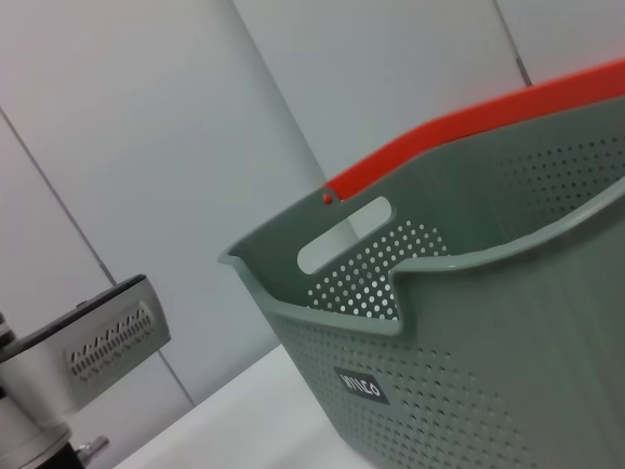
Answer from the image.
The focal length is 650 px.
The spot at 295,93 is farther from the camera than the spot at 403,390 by 449 mm.
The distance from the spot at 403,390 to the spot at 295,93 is 524 mm.
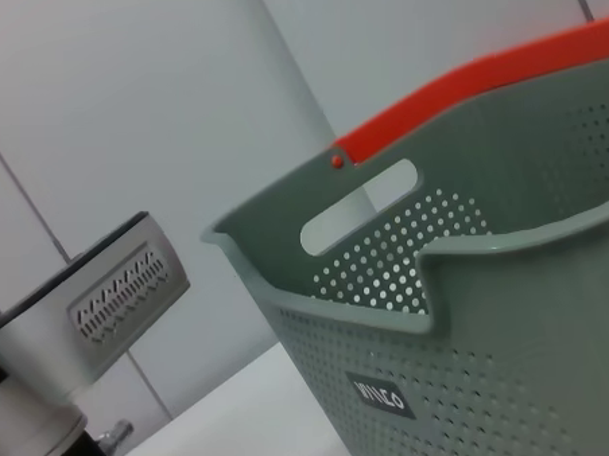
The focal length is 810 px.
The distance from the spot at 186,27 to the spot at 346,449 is 450 mm.
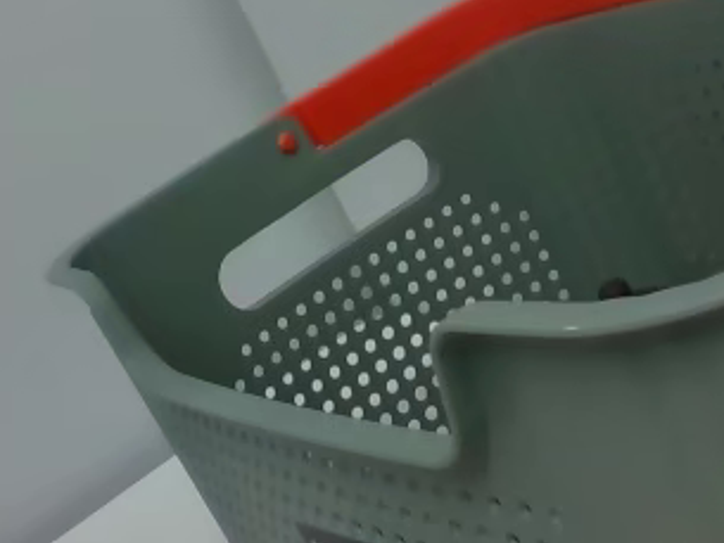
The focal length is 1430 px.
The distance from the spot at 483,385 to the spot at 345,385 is 317 mm.
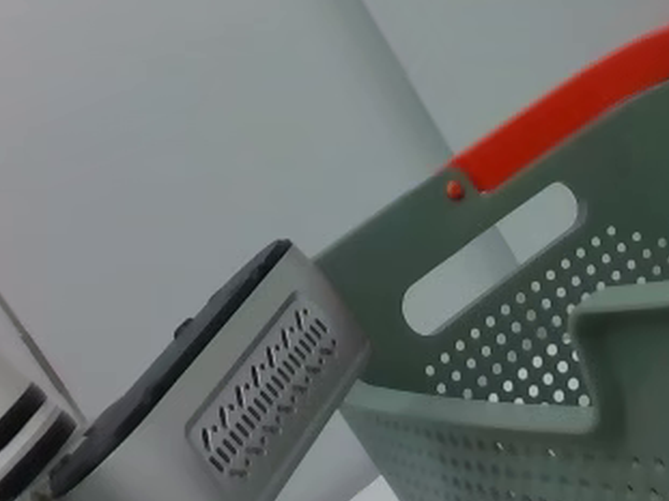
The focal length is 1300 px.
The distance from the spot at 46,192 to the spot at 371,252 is 307 mm.
